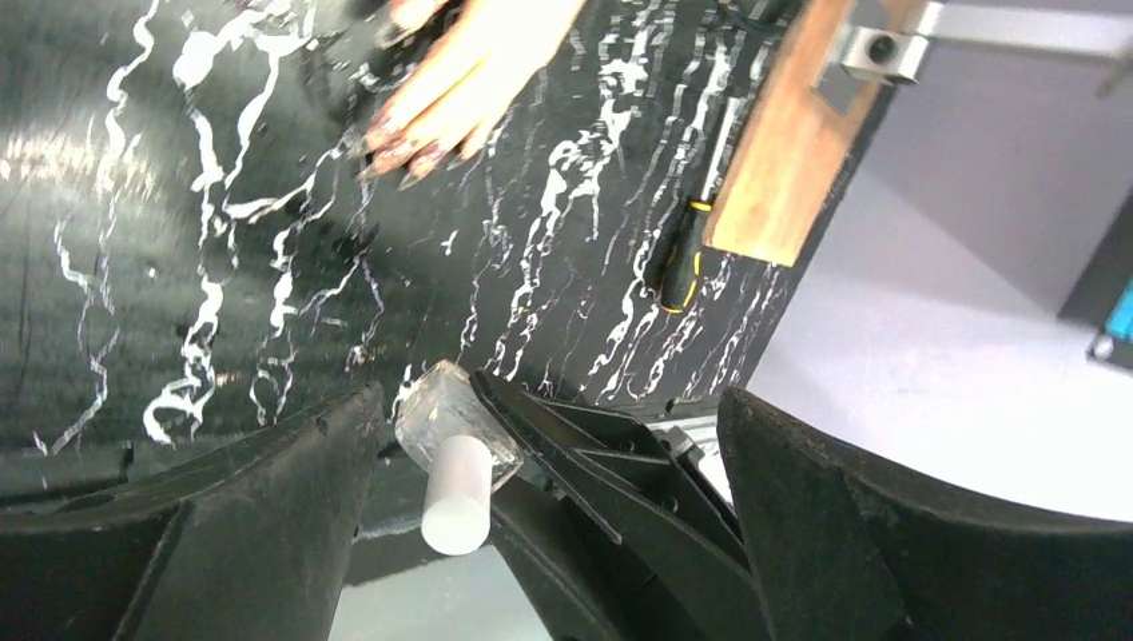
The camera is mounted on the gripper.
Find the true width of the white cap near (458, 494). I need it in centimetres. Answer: 1.4 cm
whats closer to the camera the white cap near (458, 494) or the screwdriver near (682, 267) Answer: the white cap
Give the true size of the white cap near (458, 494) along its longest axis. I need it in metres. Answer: 0.030 m
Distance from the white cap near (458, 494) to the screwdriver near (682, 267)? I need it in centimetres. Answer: 42.5 cm
